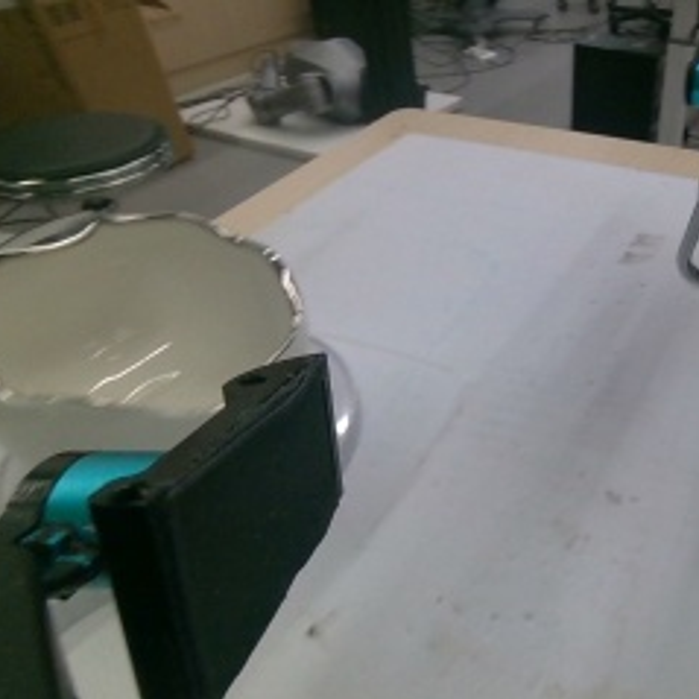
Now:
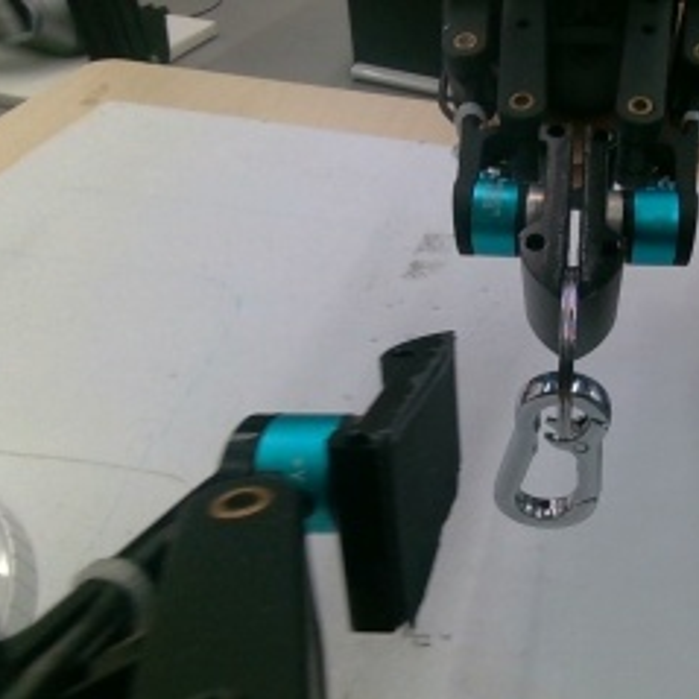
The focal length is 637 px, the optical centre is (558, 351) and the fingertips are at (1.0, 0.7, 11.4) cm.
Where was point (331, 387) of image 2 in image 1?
[559, 328]
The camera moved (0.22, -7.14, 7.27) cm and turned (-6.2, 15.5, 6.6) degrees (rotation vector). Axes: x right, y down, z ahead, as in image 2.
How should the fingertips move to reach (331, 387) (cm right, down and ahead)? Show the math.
Same point in image 1: (559, 328)
Lens distortion: small
Without the rotation = (559, 328) rotated by (6.2, -15.5, -6.6) degrees = (375, 266)
Disparity in y = 266 - 387 = -121 px
Pixels from centre = 266 - 351 = -85 px
Depth = (focal length * move down - pixels from centre * move ahead) / disparity = (637 * (-7.14) - (-85) * 7.27) / (-121) = (-4548.18 - (-617.95)) / (-121) = -3930.23 / (-121) = 32.5 cm
Right of the camera = (x - centre x) * depth / focal length = (331 - 558) * 32.5 / 637 = -11.6 cm
Down from the camera = (y - centre y) * depth / focal length = (387 - 351) * 32.5 / 637 = 1.8 cm
From the fingertips = (right, down, depth) - fingertips = (-11.6, 1.8, 32.5) - (1.0, 0.7, 11.4) = (-12.6, 1.1, 21.1) cm
Would closing now pinch that exact spot? no
